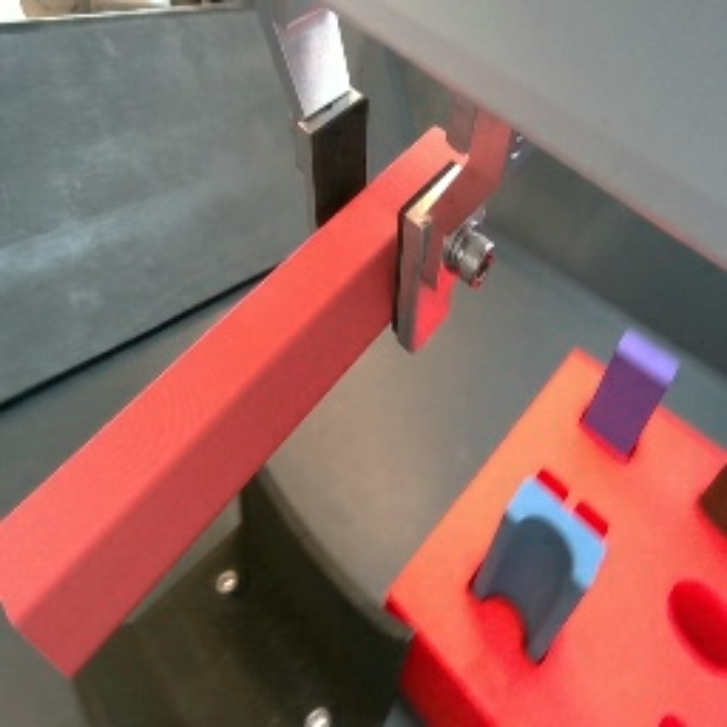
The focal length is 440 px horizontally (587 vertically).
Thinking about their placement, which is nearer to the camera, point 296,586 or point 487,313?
point 296,586

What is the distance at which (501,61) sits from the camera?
0.070m

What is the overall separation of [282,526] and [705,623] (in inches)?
9.21

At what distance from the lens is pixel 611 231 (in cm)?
47.3

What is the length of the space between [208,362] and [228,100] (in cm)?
39.4

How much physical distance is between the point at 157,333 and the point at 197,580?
0.186 m

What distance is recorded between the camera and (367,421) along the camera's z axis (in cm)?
35.0

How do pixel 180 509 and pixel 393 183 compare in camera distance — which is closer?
pixel 180 509

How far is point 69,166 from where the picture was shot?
1.159 feet

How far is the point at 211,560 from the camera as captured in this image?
0.260 meters

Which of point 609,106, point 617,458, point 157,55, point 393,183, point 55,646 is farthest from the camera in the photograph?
point 157,55

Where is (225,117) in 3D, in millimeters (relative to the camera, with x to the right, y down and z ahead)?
(-129, -184, 439)

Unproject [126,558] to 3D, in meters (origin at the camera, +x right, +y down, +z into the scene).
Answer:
(-0.054, 0.034, 0.103)

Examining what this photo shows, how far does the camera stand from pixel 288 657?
234mm

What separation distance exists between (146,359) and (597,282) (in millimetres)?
464

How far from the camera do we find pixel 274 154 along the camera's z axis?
46.6 centimetres

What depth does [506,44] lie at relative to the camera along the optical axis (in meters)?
0.068

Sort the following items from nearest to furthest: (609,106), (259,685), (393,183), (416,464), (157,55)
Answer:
(609,106) → (393,183) → (259,685) → (416,464) → (157,55)

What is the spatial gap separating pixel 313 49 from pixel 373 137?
0.454 metres

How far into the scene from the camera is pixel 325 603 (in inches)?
8.67

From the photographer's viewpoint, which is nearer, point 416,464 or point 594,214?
point 416,464

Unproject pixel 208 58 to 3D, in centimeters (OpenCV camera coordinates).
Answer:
(-14.6, -22.8, 43.8)

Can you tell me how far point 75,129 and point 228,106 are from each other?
5.55 inches
